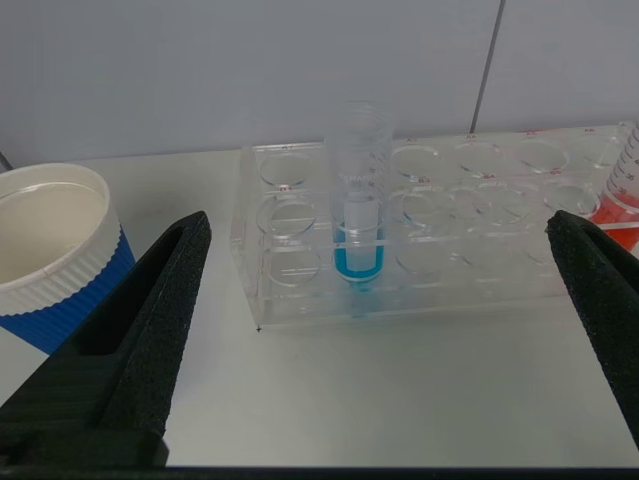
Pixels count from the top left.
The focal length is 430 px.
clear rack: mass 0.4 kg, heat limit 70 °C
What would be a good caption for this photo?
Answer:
A gripper faces a clear rack holding tubes of colorful liquid.
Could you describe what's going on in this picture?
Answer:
A clear plastic rack with round holes stands on a white surface, holding a tube with blue liquid near its middle and another with red liquid at the right edge. A white and blue ribbed cup is on the left. Two dark gripper fingers reach in from either side, and a pale wall is behind everything.
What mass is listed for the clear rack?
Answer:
The clear rack's mass is listed as 0.4 kg.
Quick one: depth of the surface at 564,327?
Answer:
24.9 centimetres.
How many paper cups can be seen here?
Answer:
There is one paper cup in view.
